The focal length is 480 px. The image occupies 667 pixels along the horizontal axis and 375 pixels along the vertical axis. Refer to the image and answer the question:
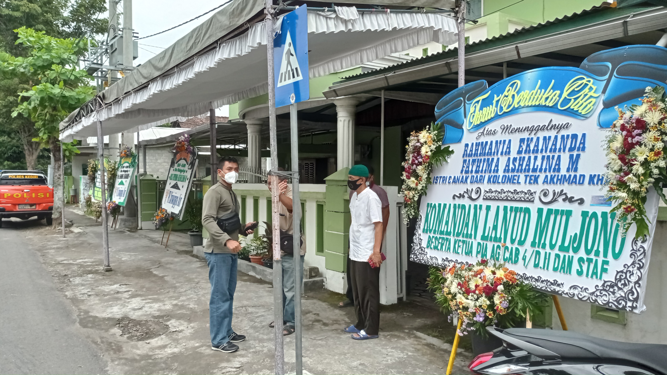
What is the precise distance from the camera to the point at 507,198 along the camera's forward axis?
3551 mm

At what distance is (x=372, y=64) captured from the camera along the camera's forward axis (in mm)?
10727

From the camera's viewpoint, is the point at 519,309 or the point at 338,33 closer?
the point at 519,309

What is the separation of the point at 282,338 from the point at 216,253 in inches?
64.3

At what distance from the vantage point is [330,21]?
3.70 m

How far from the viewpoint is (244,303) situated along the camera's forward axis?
19.9 feet

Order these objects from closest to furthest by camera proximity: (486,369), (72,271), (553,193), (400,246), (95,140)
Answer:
(486,369)
(553,193)
(400,246)
(72,271)
(95,140)

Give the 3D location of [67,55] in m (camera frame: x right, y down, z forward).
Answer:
(-8.17, -4.05, 14.59)

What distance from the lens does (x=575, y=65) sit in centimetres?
539

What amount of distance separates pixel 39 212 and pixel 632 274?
17185mm

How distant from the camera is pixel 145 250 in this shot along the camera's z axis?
1055cm

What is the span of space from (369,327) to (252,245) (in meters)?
3.87

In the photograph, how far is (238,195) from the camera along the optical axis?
9.16 m

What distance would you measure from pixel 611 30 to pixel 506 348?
290 centimetres

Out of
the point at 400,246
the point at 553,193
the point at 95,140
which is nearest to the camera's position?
the point at 553,193

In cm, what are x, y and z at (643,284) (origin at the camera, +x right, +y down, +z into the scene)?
(177, 56, 272)

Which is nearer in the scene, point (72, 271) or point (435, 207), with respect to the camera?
point (435, 207)

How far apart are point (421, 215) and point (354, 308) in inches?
61.2

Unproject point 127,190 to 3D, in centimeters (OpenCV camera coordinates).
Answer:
(-540, 9, 1246)

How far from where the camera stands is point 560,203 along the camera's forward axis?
3.20 m

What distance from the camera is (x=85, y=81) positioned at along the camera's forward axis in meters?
16.2

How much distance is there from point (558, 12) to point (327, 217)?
20.0 feet

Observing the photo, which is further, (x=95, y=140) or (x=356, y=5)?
(x=95, y=140)
